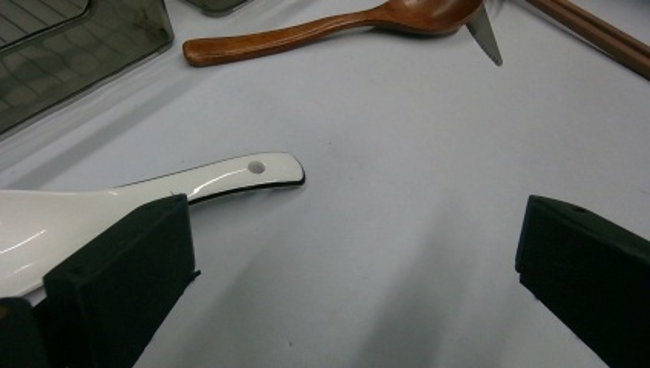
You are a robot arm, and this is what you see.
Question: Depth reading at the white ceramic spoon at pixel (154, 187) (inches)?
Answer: That's 4.6 in.

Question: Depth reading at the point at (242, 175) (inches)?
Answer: Its depth is about 4.9 in.

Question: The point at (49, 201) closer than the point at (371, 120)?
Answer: Yes

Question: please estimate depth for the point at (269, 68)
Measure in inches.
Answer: 6.9 in.

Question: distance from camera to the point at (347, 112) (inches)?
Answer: About 6.4 in.

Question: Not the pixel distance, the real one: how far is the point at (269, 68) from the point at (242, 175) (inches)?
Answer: About 3.1 in, straight-line.

